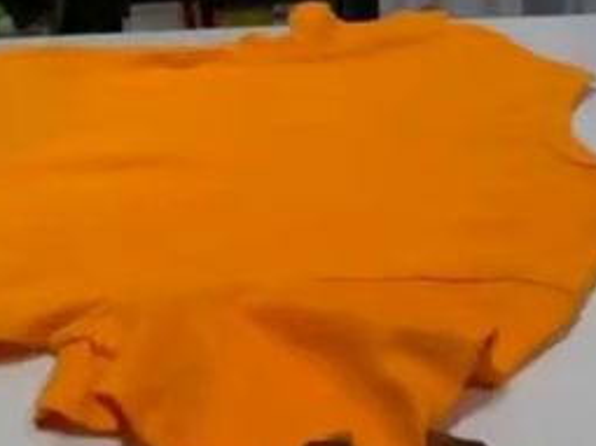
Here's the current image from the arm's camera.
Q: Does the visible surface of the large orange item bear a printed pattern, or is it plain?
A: Its visible surface is plain orange, with some creases and folds.
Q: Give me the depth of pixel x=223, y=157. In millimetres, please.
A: 435
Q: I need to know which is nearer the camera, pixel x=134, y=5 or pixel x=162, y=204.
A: pixel x=162, y=204
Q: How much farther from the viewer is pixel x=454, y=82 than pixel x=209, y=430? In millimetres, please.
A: 267
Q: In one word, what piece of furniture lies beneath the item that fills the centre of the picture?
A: Table
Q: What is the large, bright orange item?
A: It is a shirt.
